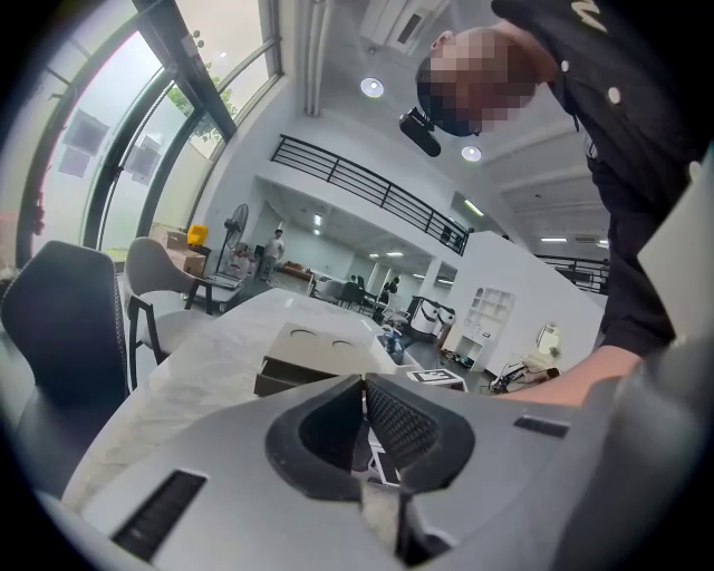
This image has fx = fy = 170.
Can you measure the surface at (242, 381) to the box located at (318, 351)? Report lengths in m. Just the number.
0.17
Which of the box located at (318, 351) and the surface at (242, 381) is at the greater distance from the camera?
box located at (318, 351)
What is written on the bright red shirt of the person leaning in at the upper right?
The shirt isn't red; it's dark, nearly black.
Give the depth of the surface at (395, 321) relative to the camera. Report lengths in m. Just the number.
3.94
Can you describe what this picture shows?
A fisheye view past a gripper's jaws shows a pale table with a box on it, chairs by large windows, and a person in dark clothes leaning in on the right, inside a bright, high-ceilinged room with a railed upper level.
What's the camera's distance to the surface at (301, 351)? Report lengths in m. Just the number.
0.34
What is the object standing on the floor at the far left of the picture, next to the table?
A dark chair
